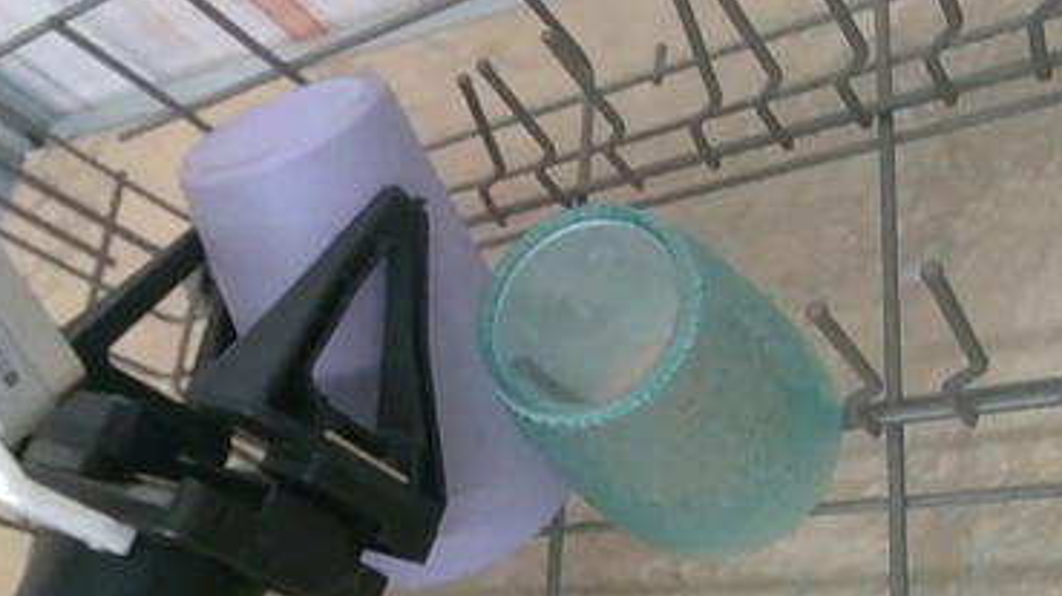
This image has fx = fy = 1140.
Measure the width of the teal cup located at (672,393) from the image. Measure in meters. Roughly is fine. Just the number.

0.06

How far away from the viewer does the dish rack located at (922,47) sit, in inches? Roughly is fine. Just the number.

15

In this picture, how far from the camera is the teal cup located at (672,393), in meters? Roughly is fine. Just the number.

0.25

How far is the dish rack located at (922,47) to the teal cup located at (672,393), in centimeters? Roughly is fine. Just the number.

22

